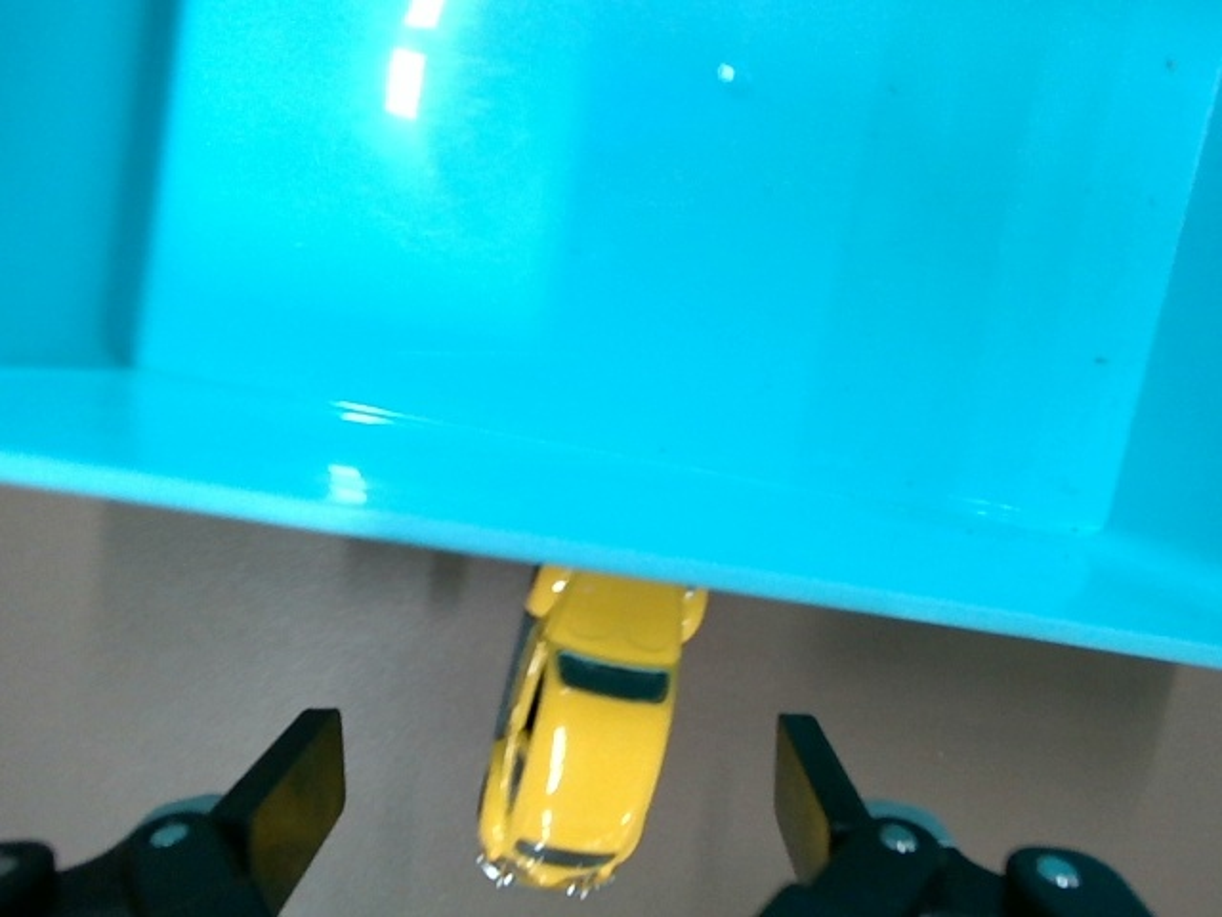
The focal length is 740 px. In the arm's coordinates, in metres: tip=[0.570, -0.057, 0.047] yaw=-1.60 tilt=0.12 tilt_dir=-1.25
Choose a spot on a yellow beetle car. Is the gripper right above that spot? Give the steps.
Yellow beetle car: pixel (587, 705)
Where the gripper would land: (562, 691)
Error right in the image ≈ 0.006 m
Error up in the image ≈ -0.004 m
Image right, in the arm's axes = (cos(yaw), sin(yaw)) = (cos(-1.60), sin(-1.60)) = (-0.029, -1.000)
Image up, in the arm's axes = (-sin(yaw), cos(yaw)) = (1.000, -0.029)
Move = error right * image right + error up * image up = 0.006 * (-0.029, -1.000) + (-0.004) * (1.000, -0.029) = (-0.004, -0.006) m
Goal = tip + move = (0.570, -0.057) + (-0.004, -0.006) = (0.566, -0.063) m
Distance to move = sqrt((-0.004)^2 + (-0.006)^2) = 0.007 m
Lined up (within 0.02 m)? 0.007 < 0.02, so yes
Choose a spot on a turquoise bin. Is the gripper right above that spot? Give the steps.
Turquoise bin: pixel (821, 304)
Where the gripper would land: (562, 691)
Error right in the image ≈ 0.080 m
Error up in the image ≈ 0.100 m
Image right, in the arm's axes = (cos(yaw), sin(yaw)) = (cos(-1.60), sin(-1.60)) = (-0.029, -1.000)
Image up, in the arm's axes = (-sin(yaw), cos(yaw)) = (1.000, -0.029)
Move = error right * image right + error up * image up = 0.080 * (-0.029, -1.000) + 0.100 * (1.000, -0.029) = (0.098, -0.083) m
Goal = tip + move = (0.570, -0.057) + (0.098, -0.083) = (0.668, -0.140) m
Distance to move = sqrt(0.098^2 + (-0.083)^2) = 0.128 m
Lined up (within 0.02 m)? 0.128 >= 0.02, so no
